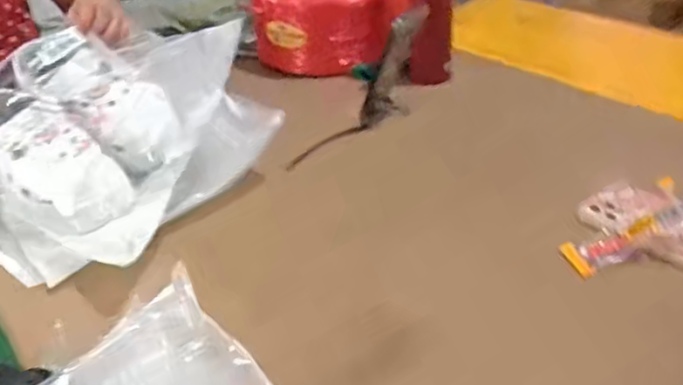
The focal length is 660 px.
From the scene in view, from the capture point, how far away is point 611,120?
0.86 metres

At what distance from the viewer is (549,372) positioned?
833 mm

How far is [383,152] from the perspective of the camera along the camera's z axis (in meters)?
0.99

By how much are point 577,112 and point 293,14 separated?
42.1 cm

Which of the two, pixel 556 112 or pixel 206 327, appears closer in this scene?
pixel 206 327

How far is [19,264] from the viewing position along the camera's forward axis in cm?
69.6

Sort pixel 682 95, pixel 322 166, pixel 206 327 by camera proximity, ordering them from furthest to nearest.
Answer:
1. pixel 682 95
2. pixel 322 166
3. pixel 206 327

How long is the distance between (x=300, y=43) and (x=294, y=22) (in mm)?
32

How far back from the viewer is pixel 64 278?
0.67m

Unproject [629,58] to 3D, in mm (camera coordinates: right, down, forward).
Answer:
(553, -257, 1302)

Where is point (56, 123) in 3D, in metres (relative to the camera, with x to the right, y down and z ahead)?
(-0.322, -0.078, 0.732)

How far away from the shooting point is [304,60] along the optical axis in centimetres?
100.4

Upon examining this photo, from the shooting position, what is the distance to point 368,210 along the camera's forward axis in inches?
39.52

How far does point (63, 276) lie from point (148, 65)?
27.6cm

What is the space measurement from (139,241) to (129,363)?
8.32 inches

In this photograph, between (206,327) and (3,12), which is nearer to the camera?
(206,327)

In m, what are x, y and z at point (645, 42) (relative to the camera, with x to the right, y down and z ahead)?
(0.557, -0.275, 1.243)

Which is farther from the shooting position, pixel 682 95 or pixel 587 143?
pixel 682 95

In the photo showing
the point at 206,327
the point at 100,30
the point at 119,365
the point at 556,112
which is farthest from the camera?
the point at 556,112

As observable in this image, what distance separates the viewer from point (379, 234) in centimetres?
97.9

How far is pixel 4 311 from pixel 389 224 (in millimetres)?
528

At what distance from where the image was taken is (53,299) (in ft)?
2.11

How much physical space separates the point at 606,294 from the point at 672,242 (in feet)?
0.39
